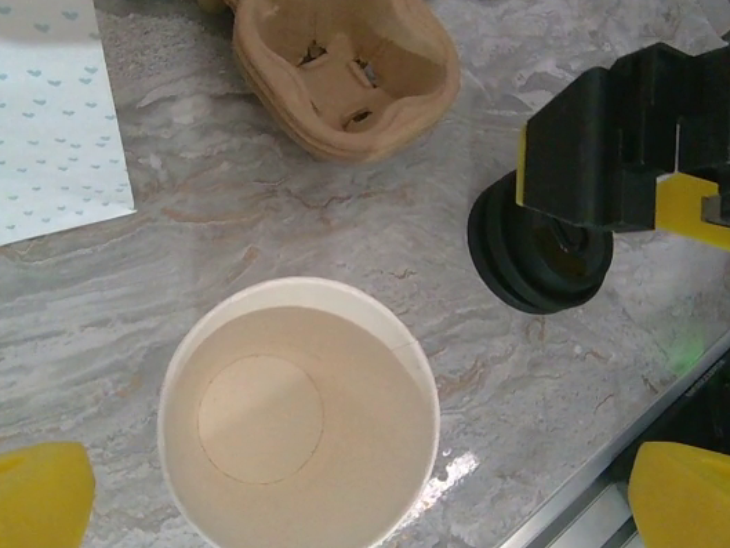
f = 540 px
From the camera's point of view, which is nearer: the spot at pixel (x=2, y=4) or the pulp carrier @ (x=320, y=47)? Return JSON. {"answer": "spot at pixel (x=2, y=4)"}
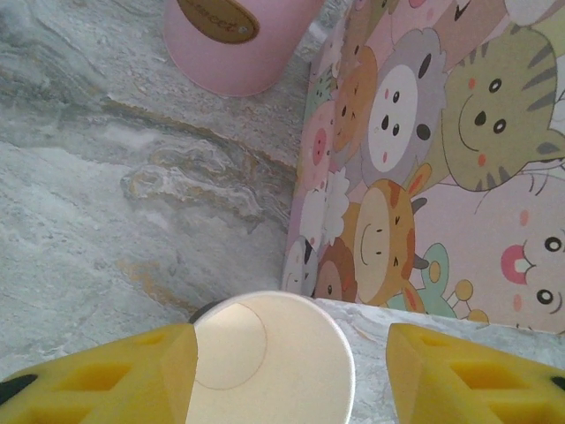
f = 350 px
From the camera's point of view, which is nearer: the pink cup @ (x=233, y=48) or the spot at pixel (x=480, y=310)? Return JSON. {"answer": "spot at pixel (x=480, y=310)"}
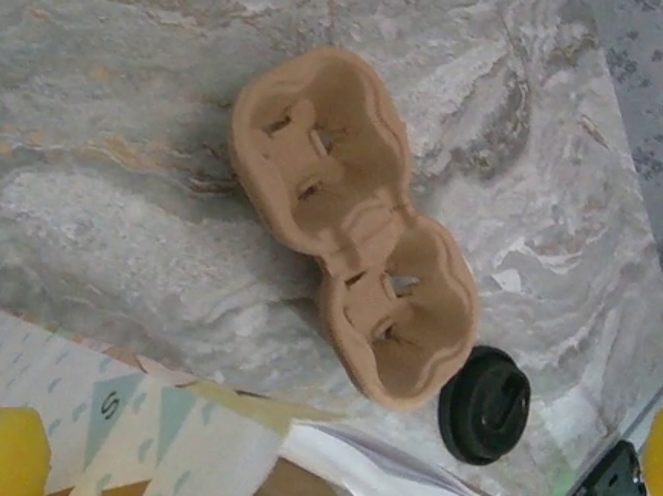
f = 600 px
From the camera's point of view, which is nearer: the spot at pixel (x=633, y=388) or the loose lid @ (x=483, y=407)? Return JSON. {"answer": "loose lid @ (x=483, y=407)"}
